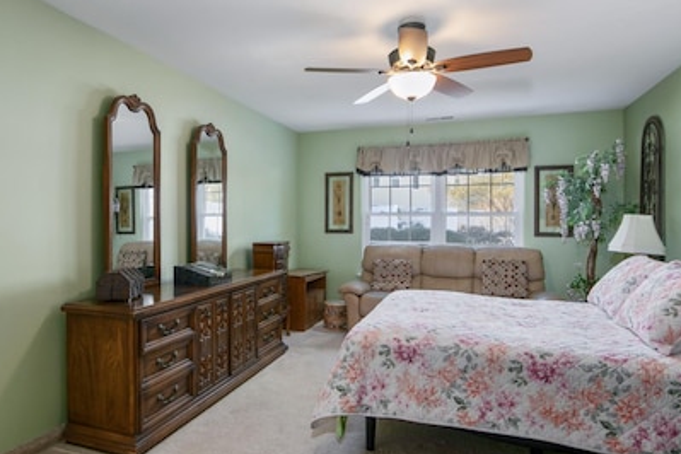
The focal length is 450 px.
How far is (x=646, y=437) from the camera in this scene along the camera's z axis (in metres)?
2.04

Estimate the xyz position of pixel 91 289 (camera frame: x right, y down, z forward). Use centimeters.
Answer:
(-162, 40, 274)

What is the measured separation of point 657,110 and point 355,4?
319cm

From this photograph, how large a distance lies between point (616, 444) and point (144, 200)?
3.05 m

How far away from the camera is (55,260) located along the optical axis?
8.19 ft

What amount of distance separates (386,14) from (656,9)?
154 cm

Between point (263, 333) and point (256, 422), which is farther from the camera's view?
point (263, 333)

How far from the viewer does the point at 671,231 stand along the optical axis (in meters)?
3.98

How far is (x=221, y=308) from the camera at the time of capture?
327 cm

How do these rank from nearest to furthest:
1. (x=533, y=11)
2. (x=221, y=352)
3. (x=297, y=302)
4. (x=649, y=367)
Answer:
1. (x=649, y=367)
2. (x=533, y=11)
3. (x=221, y=352)
4. (x=297, y=302)

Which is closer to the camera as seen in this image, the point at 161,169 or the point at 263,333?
the point at 161,169

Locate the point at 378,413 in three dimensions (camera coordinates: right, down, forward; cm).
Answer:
(18, 96, 232)

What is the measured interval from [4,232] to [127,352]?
90 cm

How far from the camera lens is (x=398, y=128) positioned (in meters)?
5.84

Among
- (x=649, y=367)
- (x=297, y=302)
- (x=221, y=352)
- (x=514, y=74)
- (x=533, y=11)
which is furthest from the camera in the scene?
(x=297, y=302)

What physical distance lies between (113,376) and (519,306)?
275cm

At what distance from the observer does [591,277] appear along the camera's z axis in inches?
185

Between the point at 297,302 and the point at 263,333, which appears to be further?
the point at 297,302

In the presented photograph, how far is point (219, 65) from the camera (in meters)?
3.49

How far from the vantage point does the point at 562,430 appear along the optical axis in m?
2.13

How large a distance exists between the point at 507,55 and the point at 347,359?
6.24 ft

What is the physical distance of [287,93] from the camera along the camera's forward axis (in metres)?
4.27

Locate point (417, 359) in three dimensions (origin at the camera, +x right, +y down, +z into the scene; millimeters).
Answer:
(378, 677, 2326)
